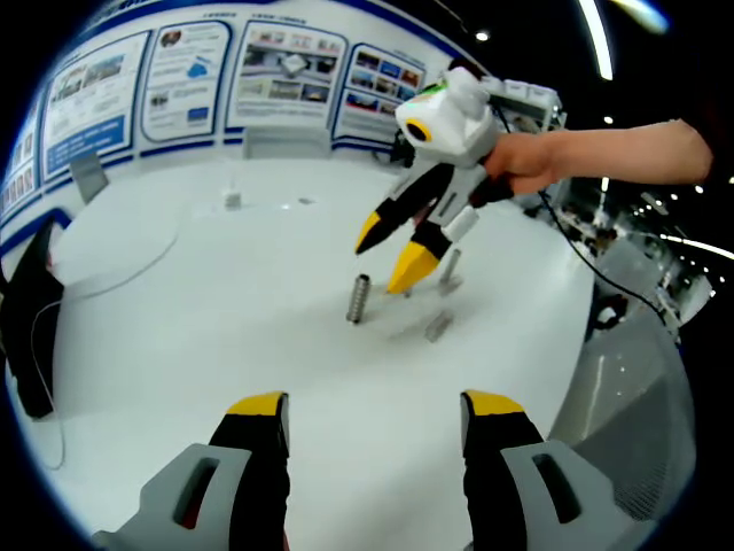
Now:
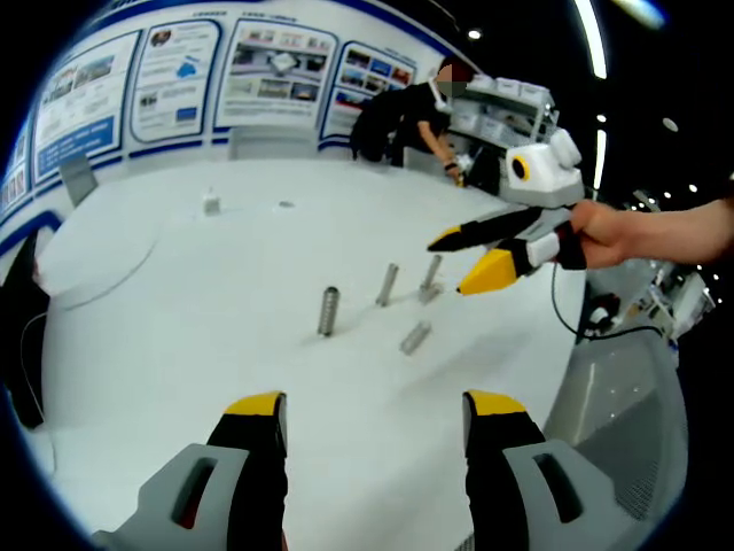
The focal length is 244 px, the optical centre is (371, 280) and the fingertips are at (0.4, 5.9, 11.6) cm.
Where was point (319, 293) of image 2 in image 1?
[349, 281]
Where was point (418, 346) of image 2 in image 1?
[441, 335]
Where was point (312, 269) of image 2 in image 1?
[337, 261]
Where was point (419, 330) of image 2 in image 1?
[441, 319]
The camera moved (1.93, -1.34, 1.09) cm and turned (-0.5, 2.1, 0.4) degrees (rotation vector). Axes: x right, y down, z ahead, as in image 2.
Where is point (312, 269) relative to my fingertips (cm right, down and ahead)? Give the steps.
Same point in image 1: (337, 261)
Lens distortion: small
Without the rotation = (337, 261) rotated by (0.5, -2.1, -0.4) degrees = (328, 259)
Disparity in x = 328 − 312 = 16 px
Pixels from centre = 328 − 371 = -43 px
Depth = (focal length × move right − pixels from centre × move ahead) ÷ disparity = (244 × 1.93 − (-43) × 1.09) ÷ 16 = (470.92 − (-46.87)) ÷ 16 = 517.79 ÷ 16 = 32.4 cm
Right of the camera ≈ -7.9 cm
Down from the camera ≈ -1.6 cm
From the fingertips = (right, down, depth) − fingertips = (-7.9, -1.6, 32.4) − (0.4, 5.9, 11.6) = (-8.3, -7.5, 20.8) cm
Would closing now pinch that exact spot? no
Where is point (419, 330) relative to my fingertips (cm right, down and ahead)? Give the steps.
Same point in image 1: (441, 319)
Lens distortion: small
Without the rotation = (441, 319) rotated by (0.5, -2.1, -0.4) degrees = (432, 316)
Disparity in y = 316 − 330 = -14 px
Pixels from centre = 316 − 280 = 36 px
Depth = (focal length × move down − pixels from centre × move ahead) ÷ disparity = (244 × (-1.34) − 36 × 1.09) ÷ (-14) = (-326.96 − 39.24) ÷ (-14) = -366.2 ÷ (-14) = 26.2 cm
Right of the camera ≈ 5.3 cm
Down from the camera ≈ 5.4 cm
From the fingertips = (right, down, depth) − fingertips = (5.3, 5.4, 26.2) − (0.4, 5.9, 11.6) = (4.9, -0.5, 14.6) cm
Would closing now pinch that exact spot? no
